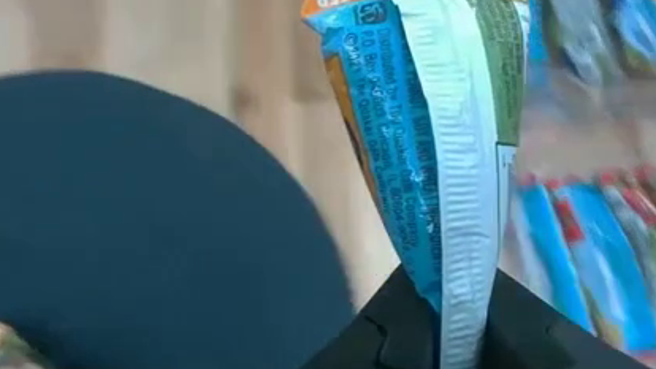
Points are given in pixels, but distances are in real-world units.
* **distance from the point at (x=544, y=181) to the point at (x=80, y=190):** 30.5 cm
* **real distance the point at (x=336, y=26) to the point at (x=225, y=149):** 28.5 cm
* **the point at (x=336, y=26) depth estimate:** 8.4 cm
* **Distance (the point at (x=173, y=334), the point at (x=97, y=170)):** 12.0 cm
* **measured depth of the point at (x=225, y=149):** 36.1 cm
* **the point at (x=80, y=190) distance from lens:** 35.1 cm
* **the point at (x=633, y=65) depth (from camera):** 37.1 cm
